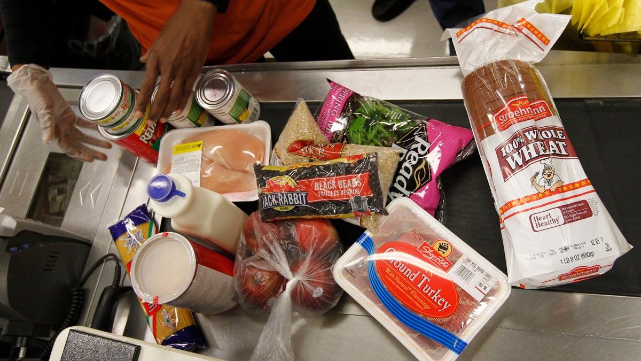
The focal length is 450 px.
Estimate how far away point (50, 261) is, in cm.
74.4
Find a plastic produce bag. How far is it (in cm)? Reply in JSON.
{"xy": [285, 277], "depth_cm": 63.9}
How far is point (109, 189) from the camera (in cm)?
89.2
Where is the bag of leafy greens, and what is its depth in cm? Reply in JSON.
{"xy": [401, 136], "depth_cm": 74.1}
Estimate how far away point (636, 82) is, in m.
0.74
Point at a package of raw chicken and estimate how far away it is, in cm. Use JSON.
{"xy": [218, 157], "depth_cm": 80.8}
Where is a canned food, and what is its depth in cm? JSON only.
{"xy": [182, 274], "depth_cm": 62.4}
